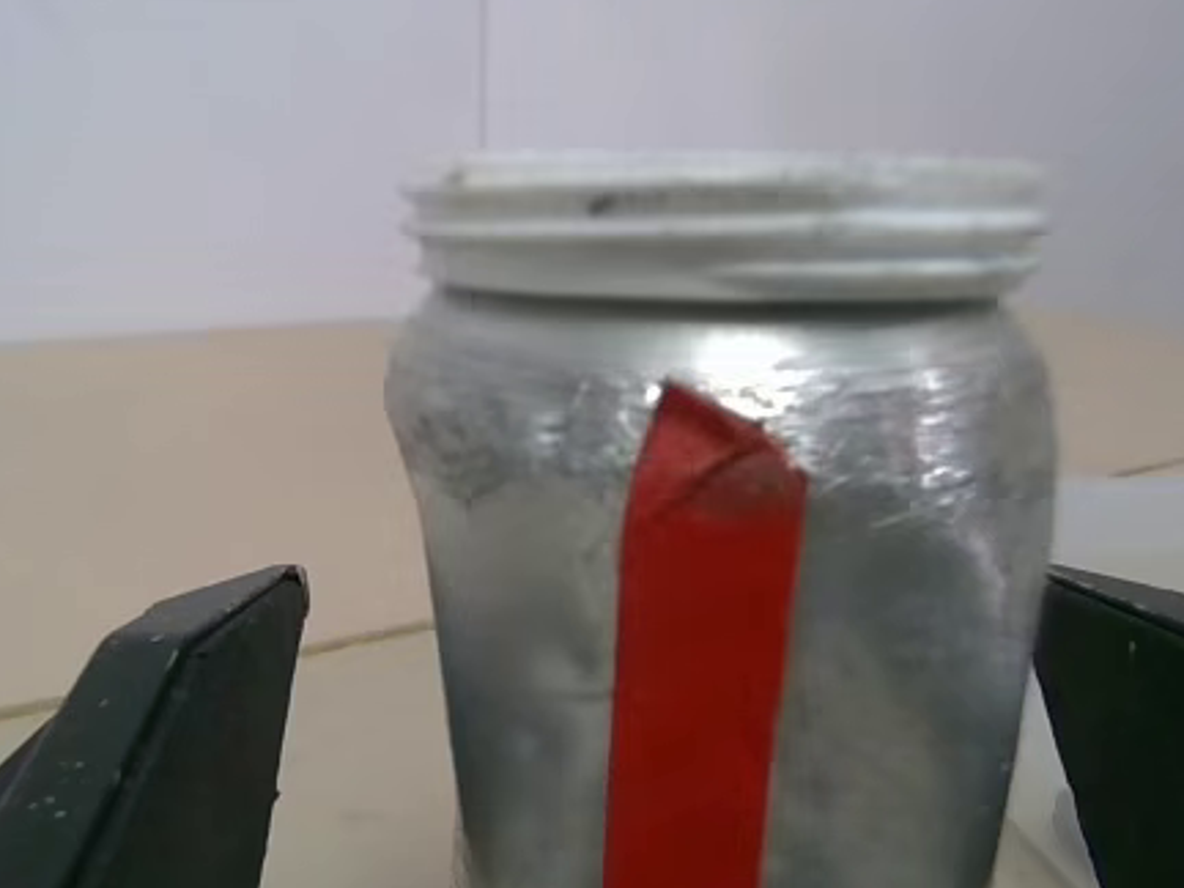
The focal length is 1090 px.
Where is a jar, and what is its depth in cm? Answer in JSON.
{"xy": [722, 711], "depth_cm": 6.3}
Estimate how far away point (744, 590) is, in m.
0.06
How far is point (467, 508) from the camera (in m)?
0.07
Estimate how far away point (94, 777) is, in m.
0.06
